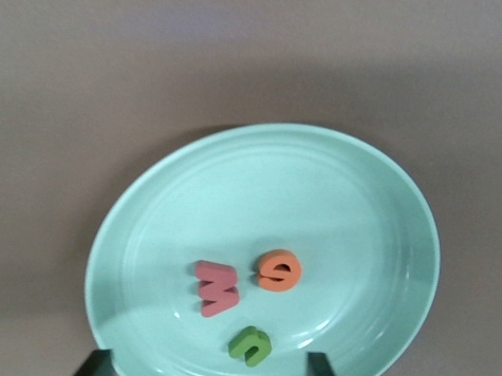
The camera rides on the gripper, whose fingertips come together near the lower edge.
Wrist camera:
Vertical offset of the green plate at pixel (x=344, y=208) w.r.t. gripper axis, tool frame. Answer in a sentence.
The gripper's vertical error to the green plate, expressed in its own frame, is 57 millimetres up.
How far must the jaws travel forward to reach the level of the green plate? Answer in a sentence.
The forward offset of the green plate from the gripper's fingertips along the approach axis is 76 millimetres.
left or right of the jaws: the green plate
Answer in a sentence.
With respect to the fingers, the green plate is located on the right.
